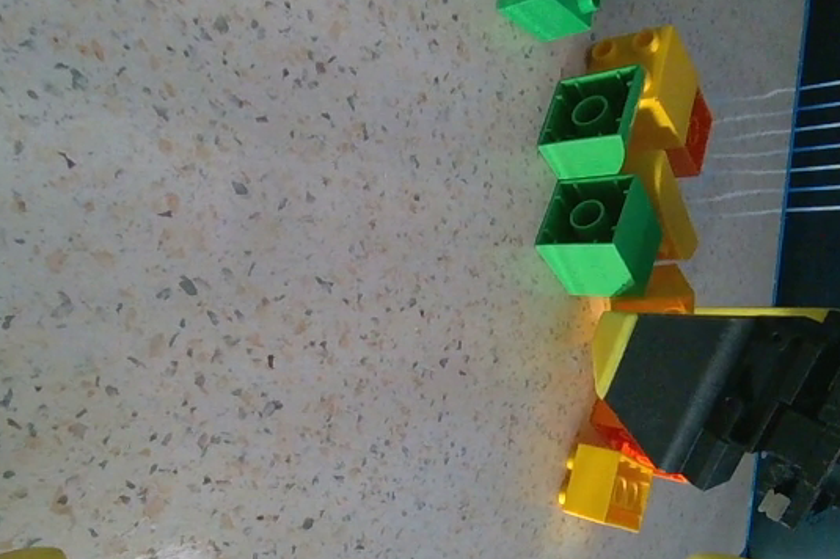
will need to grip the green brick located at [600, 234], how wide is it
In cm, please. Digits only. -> 4.9
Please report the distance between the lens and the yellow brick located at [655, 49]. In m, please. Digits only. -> 0.233
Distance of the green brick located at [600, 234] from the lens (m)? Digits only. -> 0.228
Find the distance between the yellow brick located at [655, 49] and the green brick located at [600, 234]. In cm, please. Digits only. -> 7.7
